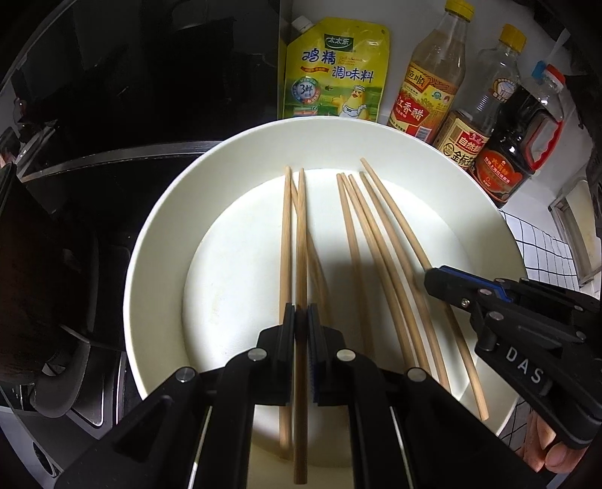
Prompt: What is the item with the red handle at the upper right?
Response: It is a bottle of dark liquid.

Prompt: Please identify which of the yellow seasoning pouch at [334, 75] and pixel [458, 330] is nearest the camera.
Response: Pixel [458, 330].

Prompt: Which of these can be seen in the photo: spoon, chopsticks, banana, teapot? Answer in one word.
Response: Chopsticks

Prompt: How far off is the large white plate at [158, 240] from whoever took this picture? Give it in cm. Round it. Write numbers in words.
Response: Thirteen centimetres.

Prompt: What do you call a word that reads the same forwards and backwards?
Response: A palindrome

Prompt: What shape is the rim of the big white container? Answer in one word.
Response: Round

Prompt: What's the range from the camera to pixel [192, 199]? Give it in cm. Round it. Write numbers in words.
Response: Fifteen centimetres.

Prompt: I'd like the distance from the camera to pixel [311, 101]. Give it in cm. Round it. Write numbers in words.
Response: Twenty-four centimetres.

